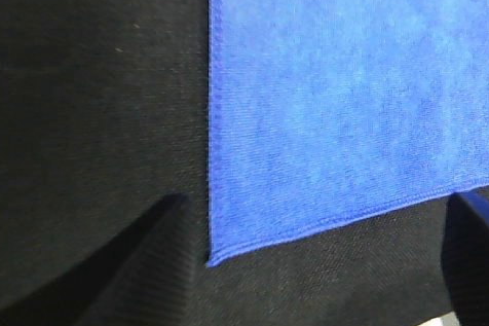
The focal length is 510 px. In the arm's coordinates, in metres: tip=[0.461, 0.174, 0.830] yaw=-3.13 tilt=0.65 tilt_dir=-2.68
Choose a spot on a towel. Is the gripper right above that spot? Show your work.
Towel: at (403, 47)
Spot straight below the gripper: (171, 153)
Error right in the image ≈ 0.130 m
Error up in the image ≈ 0.045 m
Image right, in the arm's axes = (cos(yaw), sin(yaw)) = (cos(-3.13), sin(-3.13)) = (-1.000, -0.012)
Image up, in the arm's axes = (-sin(yaw), cos(yaw)) = (0.012, -1.000)
Move = error right × image right + error up × image up = 0.130 × (-1.000, -0.012) + 0.045 × (0.012, -1.000) = (-0.129, -0.047) m
Target = tip + move = (0.461, 0.174) + (-0.129, -0.047) = (0.332, 0.127) m
Distance to move = √((-0.129)² + (-0.047)²) = 0.137 m
Lined up (within 0.02 m)? 0.137 ≥ 0.02, so no
